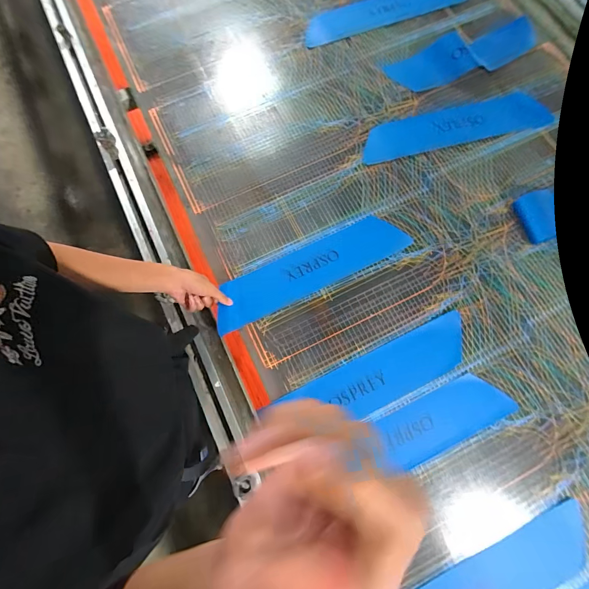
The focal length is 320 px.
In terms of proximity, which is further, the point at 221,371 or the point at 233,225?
the point at 233,225

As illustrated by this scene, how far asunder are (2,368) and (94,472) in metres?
0.110

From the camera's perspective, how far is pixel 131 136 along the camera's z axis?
0.839 m

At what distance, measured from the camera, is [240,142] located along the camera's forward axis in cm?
81.5

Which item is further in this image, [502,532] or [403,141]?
[403,141]

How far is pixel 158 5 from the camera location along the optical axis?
97.9cm

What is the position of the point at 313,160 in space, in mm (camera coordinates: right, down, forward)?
(47, -336, 812)

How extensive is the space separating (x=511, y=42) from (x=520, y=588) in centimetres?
133.7

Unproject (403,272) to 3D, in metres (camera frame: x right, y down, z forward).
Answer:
(0.246, -0.050, 0.731)

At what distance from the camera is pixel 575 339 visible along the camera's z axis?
696 millimetres

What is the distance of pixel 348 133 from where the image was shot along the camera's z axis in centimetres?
83.8

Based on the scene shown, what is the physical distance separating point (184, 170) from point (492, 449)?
2.982 feet

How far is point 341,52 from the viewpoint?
911 mm

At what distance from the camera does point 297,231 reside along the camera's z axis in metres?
0.757

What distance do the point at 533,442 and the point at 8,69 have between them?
309.2cm

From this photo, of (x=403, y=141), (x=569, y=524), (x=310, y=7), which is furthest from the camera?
(x=310, y=7)

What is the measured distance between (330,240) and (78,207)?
168.3 centimetres

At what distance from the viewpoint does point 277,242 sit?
0.749 meters

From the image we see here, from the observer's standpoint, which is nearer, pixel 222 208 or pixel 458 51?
pixel 222 208

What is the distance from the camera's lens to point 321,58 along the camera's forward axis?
90.4 centimetres

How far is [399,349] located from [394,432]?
6.45 inches

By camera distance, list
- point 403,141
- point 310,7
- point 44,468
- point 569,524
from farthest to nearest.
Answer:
point 310,7
point 403,141
point 569,524
point 44,468

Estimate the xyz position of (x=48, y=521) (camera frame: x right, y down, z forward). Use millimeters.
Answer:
(-168, 154, 221)
